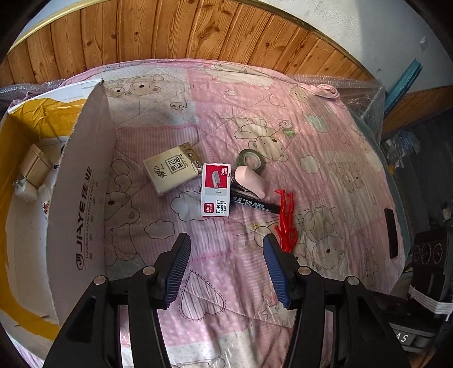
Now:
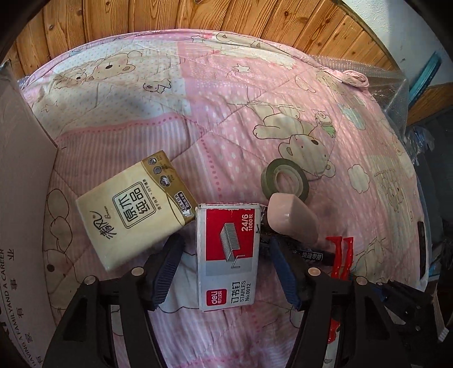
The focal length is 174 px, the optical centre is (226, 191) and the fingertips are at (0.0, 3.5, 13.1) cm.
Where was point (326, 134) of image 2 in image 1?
[285, 136]
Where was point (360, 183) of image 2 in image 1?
[310, 168]
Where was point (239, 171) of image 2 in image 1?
[224, 155]
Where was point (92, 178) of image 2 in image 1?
[145, 154]
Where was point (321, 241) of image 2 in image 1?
[271, 197]
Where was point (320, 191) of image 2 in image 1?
[274, 168]
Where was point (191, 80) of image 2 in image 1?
[198, 103]
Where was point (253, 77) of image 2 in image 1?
[238, 98]
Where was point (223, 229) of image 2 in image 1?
[213, 173]
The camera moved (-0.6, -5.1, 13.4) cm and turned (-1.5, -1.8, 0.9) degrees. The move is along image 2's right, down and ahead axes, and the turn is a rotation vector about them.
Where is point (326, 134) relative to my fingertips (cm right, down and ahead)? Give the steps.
In image 1: (285, 136)
Lens distortion: too large to triangulate
Estimated depth ≈ 21.2 cm
Right of the camera ≈ 14.5 cm
Down from the camera ≈ -8.3 cm
Offset = (right, down, depth) − fingertips = (14.5, -8.3, 21.2) − (0.0, 3.5, 13.1) = (14.5, -11.8, 8.1) cm
Would the fingertips close on that exact spot? no
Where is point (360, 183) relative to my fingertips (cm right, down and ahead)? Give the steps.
In image 1: (310, 168)
Lens distortion: too large to triangulate
Estimated depth ≈ 19.9 cm
Right of the camera ≈ 19.6 cm
Down from the camera ≈ -1.2 cm
Offset = (right, down, depth) − fingertips = (19.6, -1.2, 19.9) − (0.0, 3.5, 13.1) = (19.6, -4.7, 6.8) cm
Would the fingertips close on that exact spot? no
